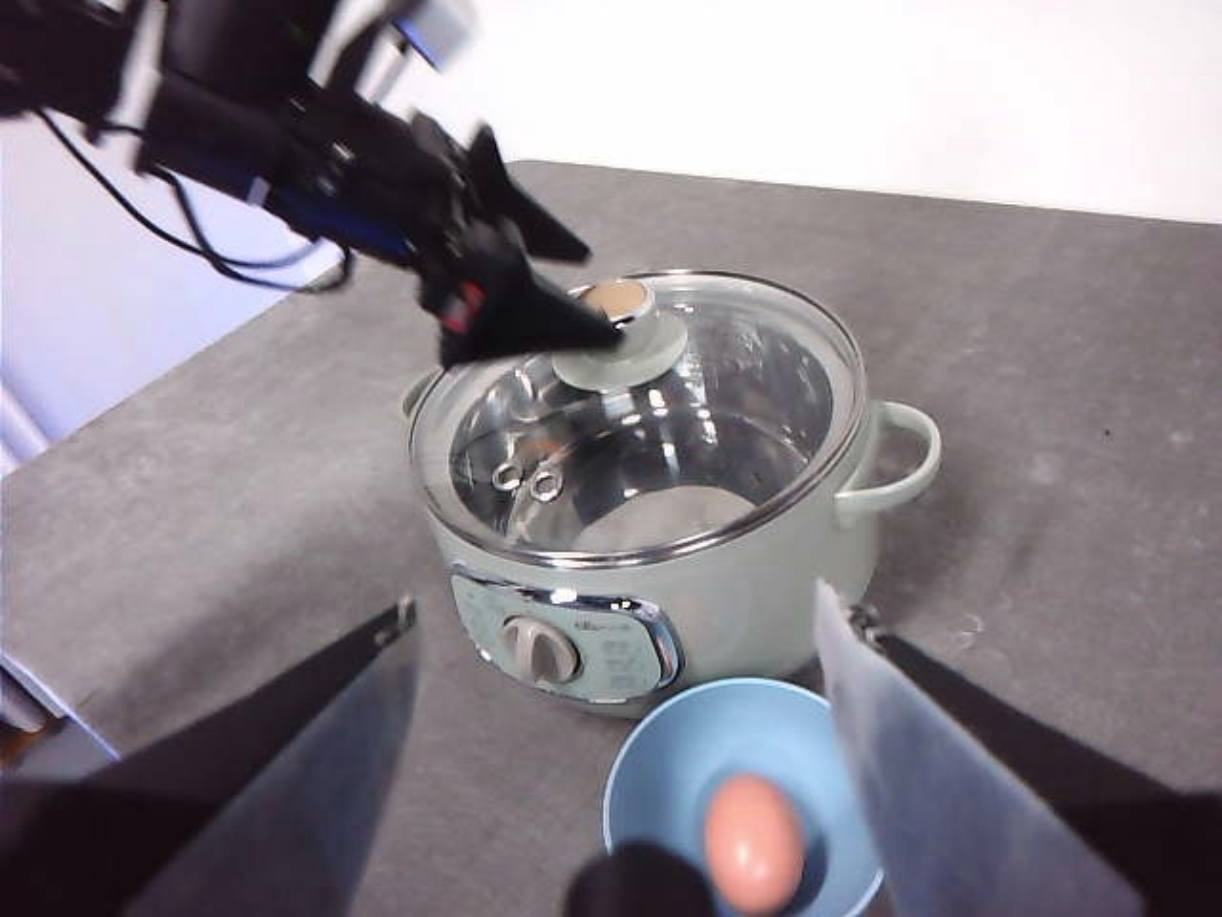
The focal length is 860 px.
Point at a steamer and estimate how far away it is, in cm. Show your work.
Pixel: (764, 574)
Endpoints: (446, 560), (910, 405)
Span in the image = sqrt((910 - 446)**2 + (560 - 405)**2) = 489 px
Physical span ~ 23.9 cm
Distance = focal length * physical span / span in the image = 860 * 23.9 / 489 = 42.0 cm
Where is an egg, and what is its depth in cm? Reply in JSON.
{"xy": [757, 849], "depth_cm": 36.0}
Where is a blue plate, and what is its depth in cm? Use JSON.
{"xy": [650, 761], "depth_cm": 39.3}
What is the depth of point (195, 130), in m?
0.320
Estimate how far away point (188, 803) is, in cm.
7.2
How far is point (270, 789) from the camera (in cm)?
8.3
